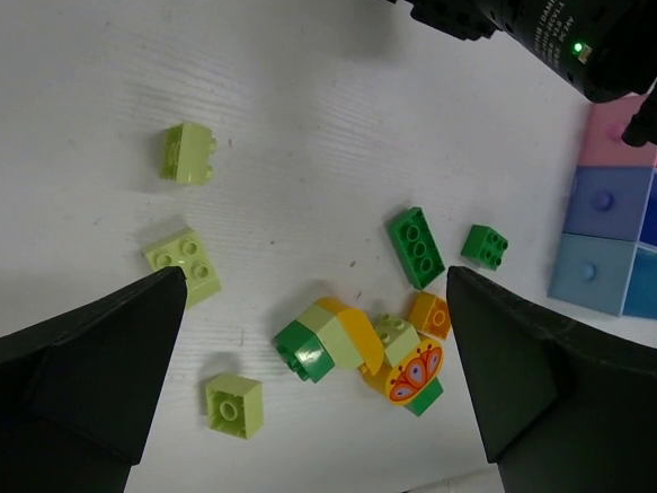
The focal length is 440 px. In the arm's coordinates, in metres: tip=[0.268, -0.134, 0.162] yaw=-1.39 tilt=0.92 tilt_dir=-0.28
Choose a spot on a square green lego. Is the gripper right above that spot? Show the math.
Square green lego: at (180, 249)
Where the gripper would land: (200, 234)
Error right in the image ≈ -0.016 m
Error up in the image ≈ -0.006 m
Image right, in the arm's axes = (cos(yaw), sin(yaw)) = (cos(-1.39), sin(-1.39)) = (0.180, -0.984)
Image up, in the arm's axes = (-sin(yaw), cos(yaw)) = (0.984, 0.180)
Move = error right × image right + error up × image up = -0.016 × (0.180, -0.984) + (-0.006) × (0.984, 0.180) = (-0.009, 0.015) m
Target = tip + move = (0.268, -0.134) + (-0.009, 0.015) = (0.259, -0.119) m
Distance to move = √((-0.009)² + 0.015²) = 0.017 m
Lined up (within 0.02 m)? 0.017 < 0.02, so yes
